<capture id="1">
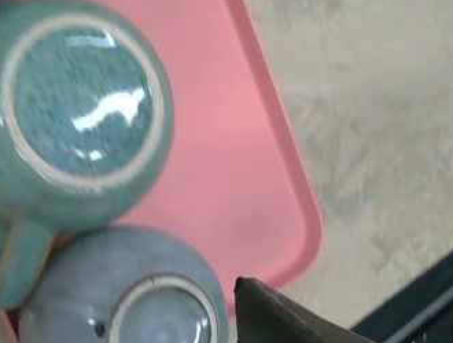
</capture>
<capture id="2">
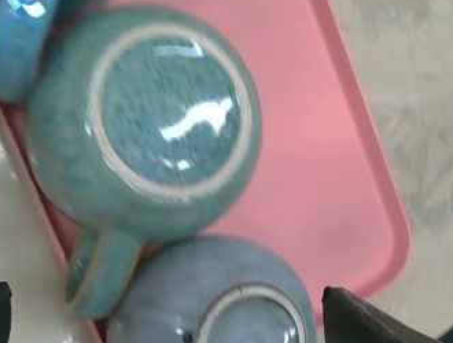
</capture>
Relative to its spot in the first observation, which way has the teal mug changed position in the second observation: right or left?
Right
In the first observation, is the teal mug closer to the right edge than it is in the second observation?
No
